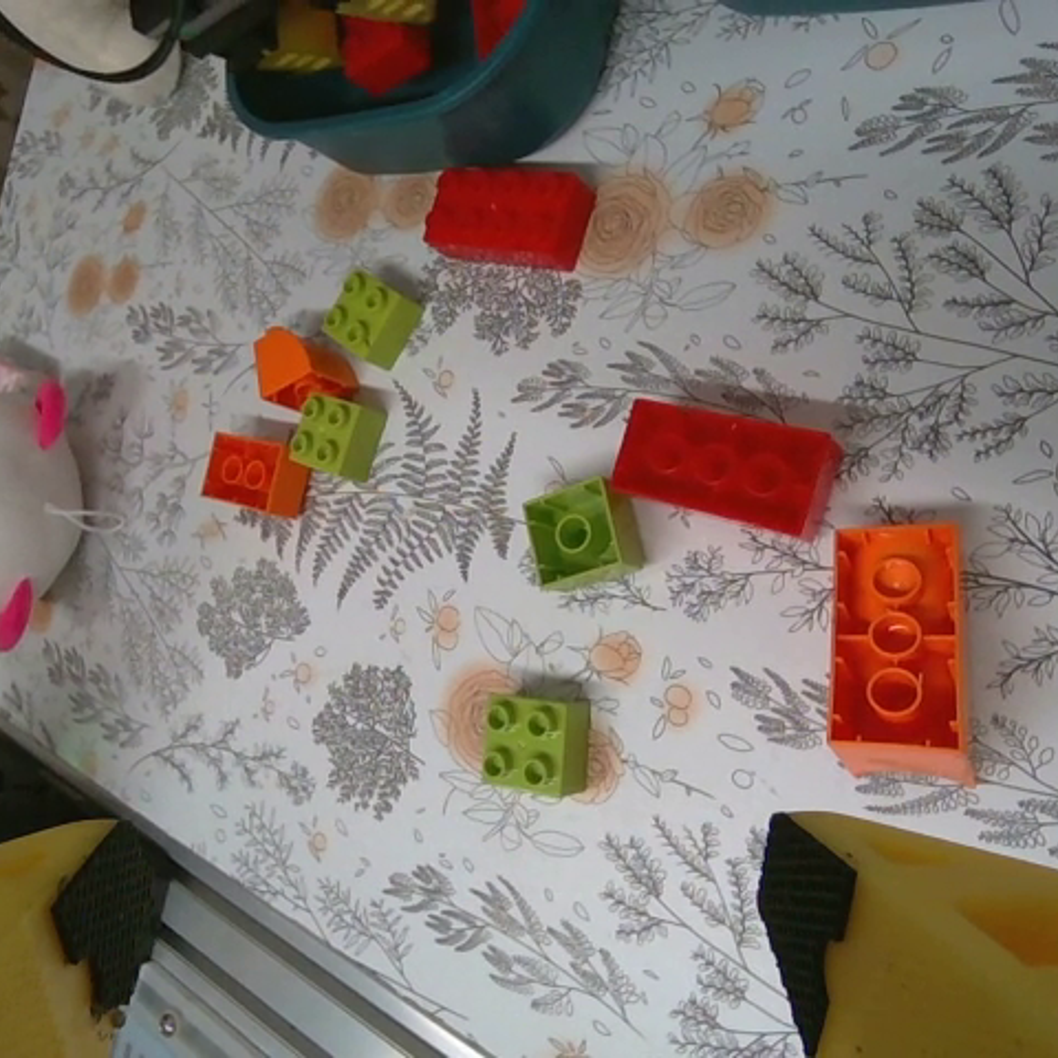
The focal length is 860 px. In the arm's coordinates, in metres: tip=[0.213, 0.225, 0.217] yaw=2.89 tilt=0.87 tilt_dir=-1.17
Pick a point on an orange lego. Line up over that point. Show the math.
Orange lego: pixel (895, 717)
Spot straight below the gripper: (840, 763)
Error right in the picture ≈ 0.019 m
Error up in the picture ≈ 0.012 m
Picture right, in the arm's axes = (cos(yaw), sin(yaw)) = (cos(2.89), sin(2.89)) = (-0.969, 0.249)
Picture up, in the arm's axes = (-sin(yaw), cos(yaw)) = (-0.249, -0.969)
Move = error right × picture right + error up × picture up = 0.019 × (-0.969, 0.249) + 0.012 × (-0.249, -0.969) = (-0.021, -0.007) m
Goal = tip + move = (0.213, 0.225) + (-0.021, -0.007) = (0.192, 0.218) m
Length of the move = √((-0.021)² + (-0.007)²) = 0.022 m
Lined up before moving (within 0.02 m)? 0.022 ≥ 0.02, so no
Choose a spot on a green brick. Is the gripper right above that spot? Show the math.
Green brick: pixel (538, 739)
Spot straight below the gripper: (840, 763)
Error right in the picture ≈ -0.094 m
Error up in the picture ≈ 0.007 m
Picture right, in the arm's axes = (cos(yaw), sin(yaw)) = (cos(2.89), sin(2.89)) = (-0.969, 0.249)
Picture up, in the arm's axes = (-sin(yaw), cos(yaw)) = (-0.249, -0.969)
Move = error right × picture right + error up × picture up = -0.094 × (-0.969, 0.249) + 0.007 × (-0.249, -0.969) = (0.089, -0.030) m
Goal = tip + move = (0.213, 0.225) + (0.089, -0.030) = (0.302, 0.195) m
Length of the move = √(0.089² + (-0.030)²) = 0.094 m
Lined up (within 0.02 m)? 0.094 ≥ 0.02, so no
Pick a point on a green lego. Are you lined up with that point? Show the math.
Green lego: pixel (373, 318)
Spot straight below the gripper: (840, 763)
Error right in the picture ≈ -0.163 m
Error up in the picture ≈ 0.179 m
Picture right, in the arm's axes = (cos(yaw), sin(yaw)) = (cos(2.89), sin(2.89)) = (-0.969, 0.249)
Picture up, in the arm's axes = (-sin(yaw), cos(yaw)) = (-0.249, -0.969)
Move = error right × picture right + error up × picture up = -0.163 × (-0.969, 0.249) + 0.179 × (-0.249, -0.969) = (0.113, -0.214) m
Goal = tip + move = (0.213, 0.225) + (0.113, -0.214) = (0.326, 0.011) m
Length of the move = √(0.113² + (-0.214)²) = 0.242 m
Lined up (within 0.02 m)? 0.242 ≥ 0.02, so no
